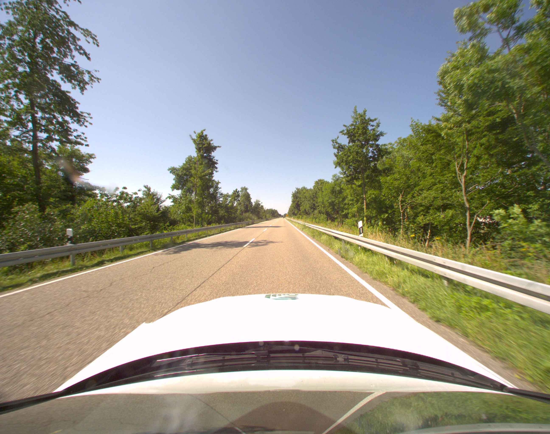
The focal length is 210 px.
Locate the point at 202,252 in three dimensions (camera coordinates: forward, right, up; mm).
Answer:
(9038, -3335, -1597)

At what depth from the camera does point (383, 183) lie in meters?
14.9

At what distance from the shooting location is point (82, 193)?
25.5 meters

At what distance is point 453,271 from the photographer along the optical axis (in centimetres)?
330

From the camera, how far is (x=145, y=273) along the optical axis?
5.76m

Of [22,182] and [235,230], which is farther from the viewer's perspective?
[235,230]

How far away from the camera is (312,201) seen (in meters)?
43.7

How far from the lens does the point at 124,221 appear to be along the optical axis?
538 inches

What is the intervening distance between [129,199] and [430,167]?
24.5 metres

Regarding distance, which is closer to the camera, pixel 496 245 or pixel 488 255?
pixel 488 255

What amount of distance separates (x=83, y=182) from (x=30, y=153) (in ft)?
62.9

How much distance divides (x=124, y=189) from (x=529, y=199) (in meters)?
25.8

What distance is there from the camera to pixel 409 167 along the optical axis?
13516 millimetres

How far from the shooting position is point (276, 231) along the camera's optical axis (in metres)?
20.7

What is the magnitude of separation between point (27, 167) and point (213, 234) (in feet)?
38.4

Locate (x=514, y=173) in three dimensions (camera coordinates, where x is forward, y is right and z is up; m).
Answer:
(7.94, 9.07, 1.63)

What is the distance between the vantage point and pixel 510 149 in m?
8.34

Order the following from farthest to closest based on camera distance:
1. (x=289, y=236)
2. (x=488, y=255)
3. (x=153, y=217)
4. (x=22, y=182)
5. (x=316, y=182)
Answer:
1. (x=316, y=182)
2. (x=153, y=217)
3. (x=289, y=236)
4. (x=22, y=182)
5. (x=488, y=255)

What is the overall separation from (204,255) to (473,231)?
1168cm

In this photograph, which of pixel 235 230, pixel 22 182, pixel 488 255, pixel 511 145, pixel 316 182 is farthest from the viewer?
pixel 316 182

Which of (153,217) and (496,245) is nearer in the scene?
(496,245)

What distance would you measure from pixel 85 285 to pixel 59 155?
1009cm

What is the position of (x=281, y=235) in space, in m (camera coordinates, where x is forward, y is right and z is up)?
(16.81, 0.18, -1.59)
